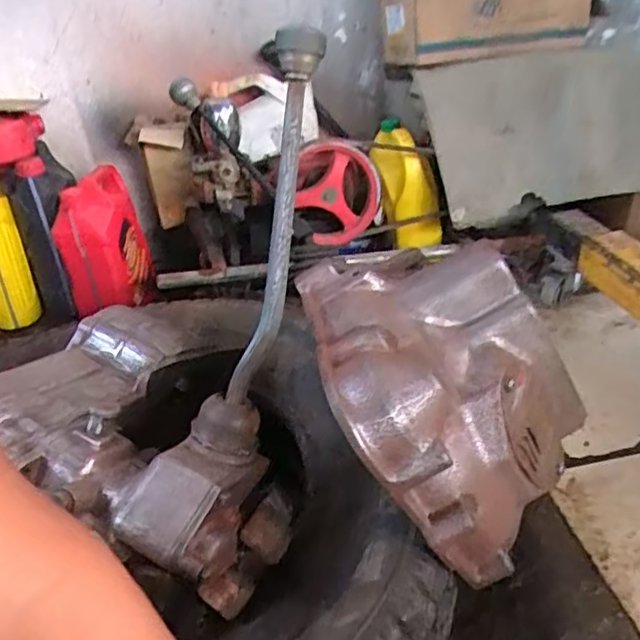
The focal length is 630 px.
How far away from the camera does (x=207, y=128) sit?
1.14m

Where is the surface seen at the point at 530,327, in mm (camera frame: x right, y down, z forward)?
(197, 7, 592)

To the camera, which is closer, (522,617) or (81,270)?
(522,617)

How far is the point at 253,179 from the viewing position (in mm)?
1116

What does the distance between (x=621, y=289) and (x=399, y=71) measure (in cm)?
62.6

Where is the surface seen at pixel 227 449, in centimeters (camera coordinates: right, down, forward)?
(-8.0, 11.1, 54.5)

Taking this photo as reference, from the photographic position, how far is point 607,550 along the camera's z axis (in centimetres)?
74.4

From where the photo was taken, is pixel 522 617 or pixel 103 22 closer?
pixel 522 617

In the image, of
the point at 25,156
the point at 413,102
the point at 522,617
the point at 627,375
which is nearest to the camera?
the point at 522,617

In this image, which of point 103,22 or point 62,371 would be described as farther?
point 103,22

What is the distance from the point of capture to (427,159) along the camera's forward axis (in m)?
1.18

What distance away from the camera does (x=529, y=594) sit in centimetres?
65.2

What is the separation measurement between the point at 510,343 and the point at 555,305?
60.7 centimetres

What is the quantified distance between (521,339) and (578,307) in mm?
637

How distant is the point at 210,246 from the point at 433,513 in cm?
75.8

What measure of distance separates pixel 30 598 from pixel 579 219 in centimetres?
119.5

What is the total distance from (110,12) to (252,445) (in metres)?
0.98

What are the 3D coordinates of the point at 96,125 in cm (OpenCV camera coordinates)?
(-44.6, -38.8, 126.1)

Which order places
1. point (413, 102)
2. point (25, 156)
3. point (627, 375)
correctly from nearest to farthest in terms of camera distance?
point (627, 375) < point (25, 156) < point (413, 102)

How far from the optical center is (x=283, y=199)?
1.710ft

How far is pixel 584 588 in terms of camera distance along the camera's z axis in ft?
2.21

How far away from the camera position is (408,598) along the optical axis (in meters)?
0.51

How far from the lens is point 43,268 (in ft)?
4.09
